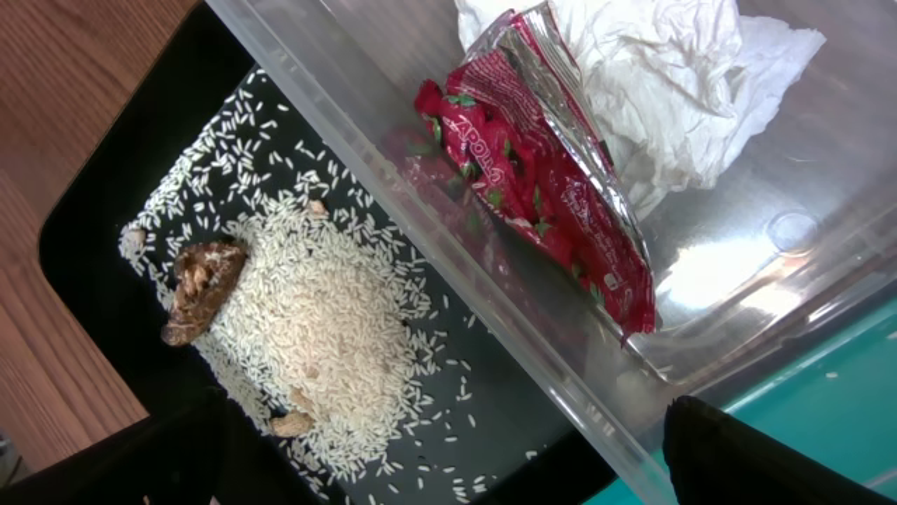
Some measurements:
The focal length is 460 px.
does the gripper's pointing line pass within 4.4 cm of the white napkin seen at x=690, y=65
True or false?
False
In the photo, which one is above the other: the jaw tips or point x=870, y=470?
In the photo, the jaw tips are above point x=870, y=470.
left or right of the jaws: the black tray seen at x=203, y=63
Left, I think.
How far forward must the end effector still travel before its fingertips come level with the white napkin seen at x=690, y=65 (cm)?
10.4 cm along the approach axis.
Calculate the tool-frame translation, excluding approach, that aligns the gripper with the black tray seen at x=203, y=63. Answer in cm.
You'd move 12.2 cm left and 5.8 cm up.
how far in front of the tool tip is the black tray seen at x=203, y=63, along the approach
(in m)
0.173 m more.
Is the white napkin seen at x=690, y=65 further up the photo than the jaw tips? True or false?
True.
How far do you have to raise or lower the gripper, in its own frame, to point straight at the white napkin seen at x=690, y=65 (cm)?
Move 6.2 cm up.
